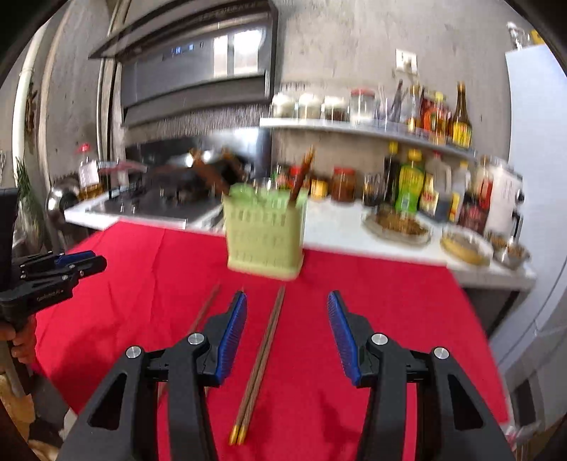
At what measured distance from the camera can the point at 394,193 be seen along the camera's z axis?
29.61 inches

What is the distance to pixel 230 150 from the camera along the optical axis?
871 millimetres

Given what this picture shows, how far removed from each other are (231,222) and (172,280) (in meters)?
0.16

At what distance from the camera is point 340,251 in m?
0.47

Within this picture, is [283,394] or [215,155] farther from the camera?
[215,155]

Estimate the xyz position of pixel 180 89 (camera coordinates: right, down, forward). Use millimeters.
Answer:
(-488, -700, 735)

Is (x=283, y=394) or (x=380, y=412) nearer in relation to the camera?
(x=380, y=412)

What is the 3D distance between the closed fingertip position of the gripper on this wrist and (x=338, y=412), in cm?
16.5

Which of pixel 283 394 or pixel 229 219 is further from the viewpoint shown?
pixel 229 219

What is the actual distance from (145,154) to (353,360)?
1.33 metres

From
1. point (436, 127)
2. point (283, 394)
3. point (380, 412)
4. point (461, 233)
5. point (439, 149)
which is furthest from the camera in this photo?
point (439, 149)

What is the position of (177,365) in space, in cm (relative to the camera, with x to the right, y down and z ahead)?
(-3.6, 4.1, 5.8)

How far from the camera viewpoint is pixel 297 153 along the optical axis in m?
0.82

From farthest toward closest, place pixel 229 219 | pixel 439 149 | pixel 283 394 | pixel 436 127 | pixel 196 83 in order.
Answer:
pixel 196 83 > pixel 439 149 > pixel 436 127 > pixel 229 219 > pixel 283 394

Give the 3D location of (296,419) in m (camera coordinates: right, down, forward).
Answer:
(0.010, 0.185, 0.172)

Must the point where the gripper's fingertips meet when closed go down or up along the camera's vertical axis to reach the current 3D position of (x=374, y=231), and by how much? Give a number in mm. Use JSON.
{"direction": "up", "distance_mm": 66}

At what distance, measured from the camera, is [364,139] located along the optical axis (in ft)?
2.40

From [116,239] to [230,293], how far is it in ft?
1.39

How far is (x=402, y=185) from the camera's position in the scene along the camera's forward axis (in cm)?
72.2

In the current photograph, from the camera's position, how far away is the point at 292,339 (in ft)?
0.89

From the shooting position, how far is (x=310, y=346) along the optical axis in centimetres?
26.2

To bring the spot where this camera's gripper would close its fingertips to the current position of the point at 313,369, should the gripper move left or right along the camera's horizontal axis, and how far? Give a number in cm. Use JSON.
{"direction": "right", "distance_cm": 3.2}

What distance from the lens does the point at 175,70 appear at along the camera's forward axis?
0.67 m

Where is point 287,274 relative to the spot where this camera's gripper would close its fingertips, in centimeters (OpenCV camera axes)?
(0.1, 2.2, 26.4)

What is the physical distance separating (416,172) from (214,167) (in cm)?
71.7

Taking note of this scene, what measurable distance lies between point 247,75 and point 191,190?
504mm

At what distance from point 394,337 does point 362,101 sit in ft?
2.28
